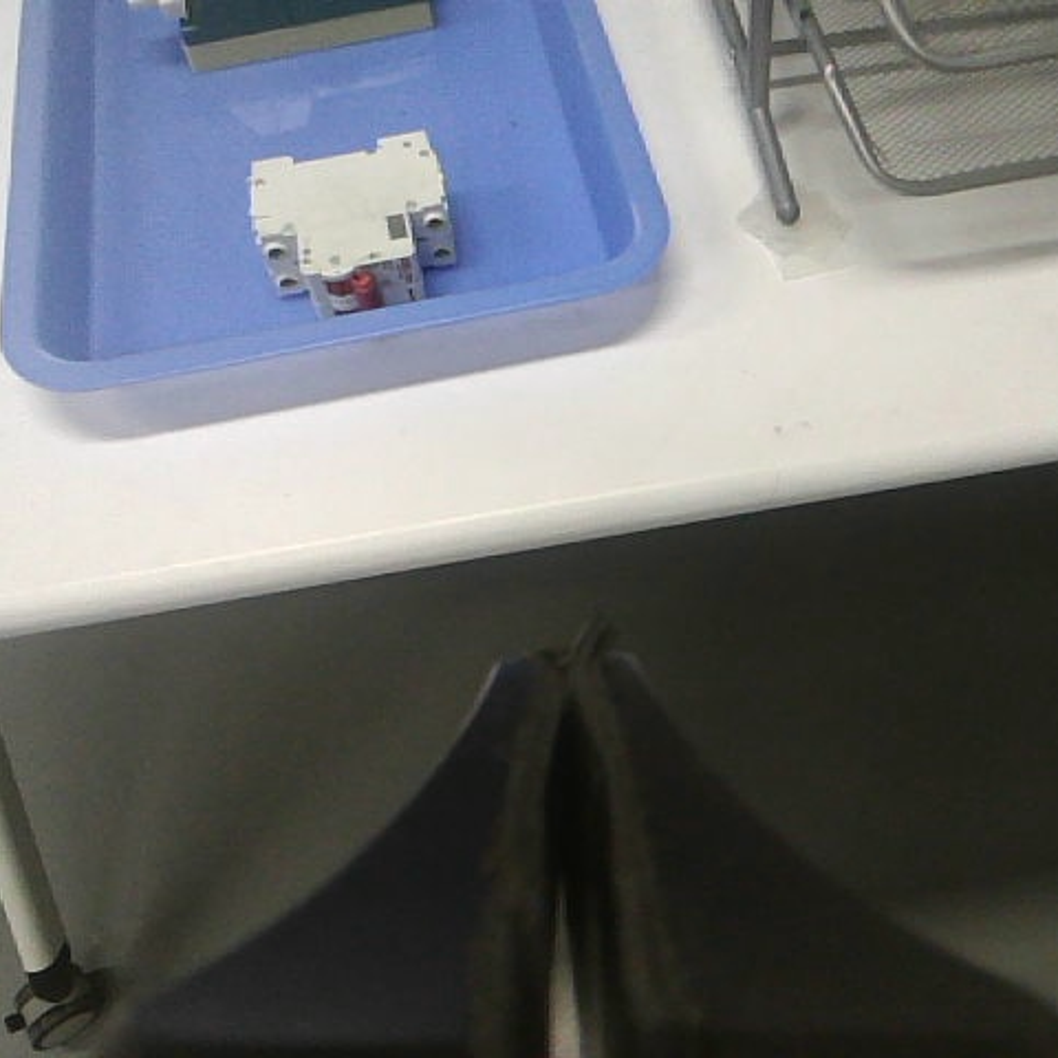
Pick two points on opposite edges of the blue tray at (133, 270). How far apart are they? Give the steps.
True size: about 26.5 cm
Opposite edges: (12, 195), (660, 195)
Size in the image = 660 - 12 = 648 px
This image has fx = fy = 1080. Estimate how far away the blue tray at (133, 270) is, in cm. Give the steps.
Distance from the camera = focal length * true size / size in the image = 1080 * 26.5 / 648 = 44.2 cm
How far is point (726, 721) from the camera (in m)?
1.113
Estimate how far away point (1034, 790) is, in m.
1.061
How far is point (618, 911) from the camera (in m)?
0.075
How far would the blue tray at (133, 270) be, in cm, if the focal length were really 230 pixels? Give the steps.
Distance from the camera = focal length * true size / size in the image = 230 * 26.5 / 648 = 9.4 cm
